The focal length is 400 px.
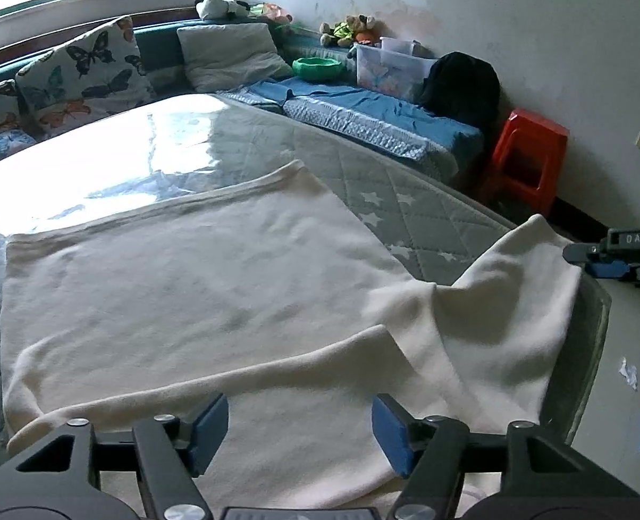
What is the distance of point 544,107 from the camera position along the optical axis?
1.549 m

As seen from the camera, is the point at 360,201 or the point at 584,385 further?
the point at 360,201

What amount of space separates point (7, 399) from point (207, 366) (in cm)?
11.7

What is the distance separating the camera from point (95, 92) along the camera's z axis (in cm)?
142.2

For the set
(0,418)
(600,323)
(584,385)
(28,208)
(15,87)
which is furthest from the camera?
(15,87)

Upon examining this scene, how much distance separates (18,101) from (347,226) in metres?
1.688

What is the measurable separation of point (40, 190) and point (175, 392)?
0.328 m

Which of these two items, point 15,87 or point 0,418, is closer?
point 0,418

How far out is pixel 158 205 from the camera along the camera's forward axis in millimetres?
317

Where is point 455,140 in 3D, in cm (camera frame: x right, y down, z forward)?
(52.3, -47.2, 142.6)

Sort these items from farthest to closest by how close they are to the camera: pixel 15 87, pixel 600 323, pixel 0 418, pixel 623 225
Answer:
pixel 623 225 → pixel 15 87 → pixel 600 323 → pixel 0 418

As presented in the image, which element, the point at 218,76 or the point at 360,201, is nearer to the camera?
the point at 360,201

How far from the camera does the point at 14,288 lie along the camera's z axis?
0.727 feet

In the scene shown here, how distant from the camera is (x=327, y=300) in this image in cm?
24.7

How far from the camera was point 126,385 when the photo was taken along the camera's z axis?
0.181 meters

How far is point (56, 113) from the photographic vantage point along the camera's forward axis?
1313mm

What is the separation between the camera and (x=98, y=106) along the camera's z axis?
56.54 inches

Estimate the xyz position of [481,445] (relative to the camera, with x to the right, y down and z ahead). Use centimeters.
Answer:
(4.1, 4.5, 8.5)

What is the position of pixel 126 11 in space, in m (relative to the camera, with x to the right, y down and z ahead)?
(-1.189, -1.640, 1.942)

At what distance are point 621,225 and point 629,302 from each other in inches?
14.66

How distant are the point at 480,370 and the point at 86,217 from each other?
1.099 ft

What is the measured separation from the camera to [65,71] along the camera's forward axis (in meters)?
1.295

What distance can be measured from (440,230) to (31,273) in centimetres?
33.9
